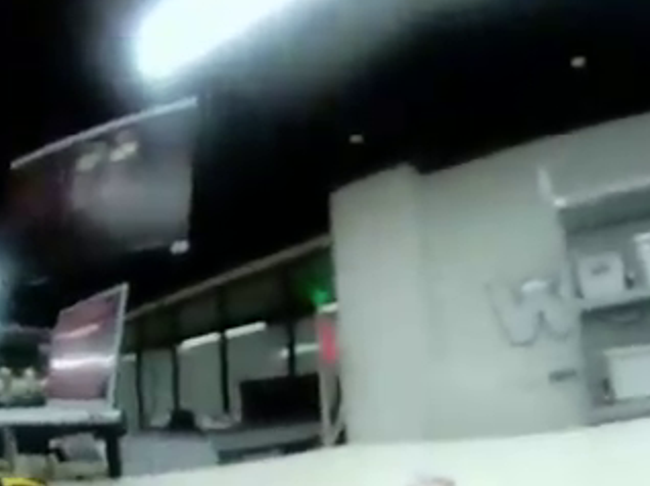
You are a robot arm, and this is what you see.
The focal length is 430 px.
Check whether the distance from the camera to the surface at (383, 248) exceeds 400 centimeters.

no

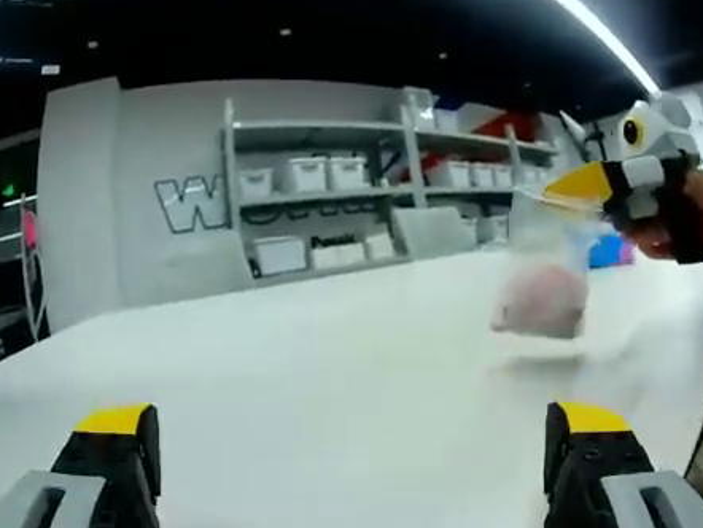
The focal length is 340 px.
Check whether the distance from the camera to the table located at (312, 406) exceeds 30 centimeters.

no

